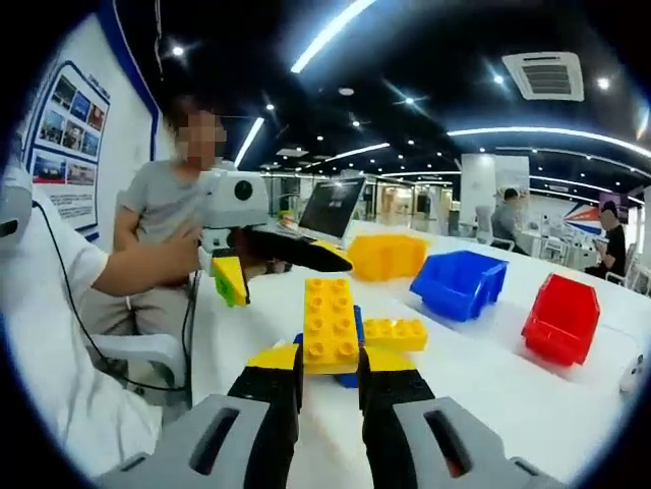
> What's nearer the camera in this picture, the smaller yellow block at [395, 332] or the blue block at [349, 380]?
the blue block
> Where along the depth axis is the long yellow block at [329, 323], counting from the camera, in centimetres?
about 11.8 cm
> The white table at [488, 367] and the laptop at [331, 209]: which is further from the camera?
the laptop
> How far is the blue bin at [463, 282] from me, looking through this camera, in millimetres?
about 369 mm
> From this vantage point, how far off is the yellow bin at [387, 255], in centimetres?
about 42.5 cm
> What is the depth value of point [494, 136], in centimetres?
about 289.1 cm
